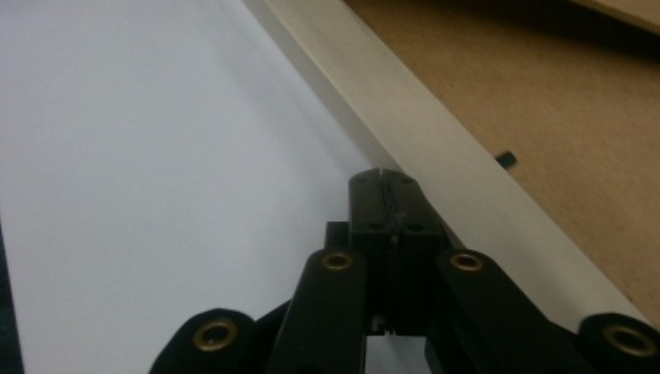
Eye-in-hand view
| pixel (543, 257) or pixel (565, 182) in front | pixel (543, 257) |
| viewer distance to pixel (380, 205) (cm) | 9 |
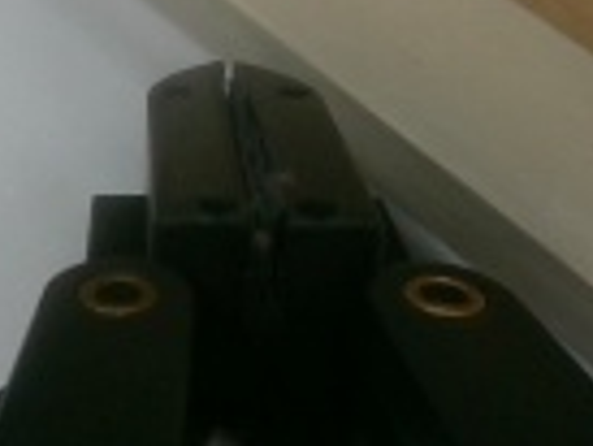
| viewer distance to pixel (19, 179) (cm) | 12 |
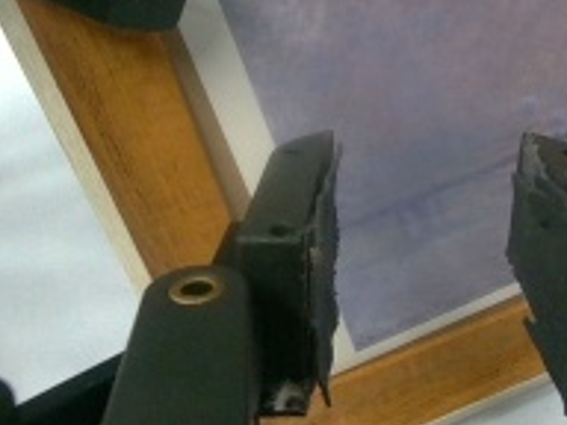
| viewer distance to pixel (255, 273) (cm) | 8 |
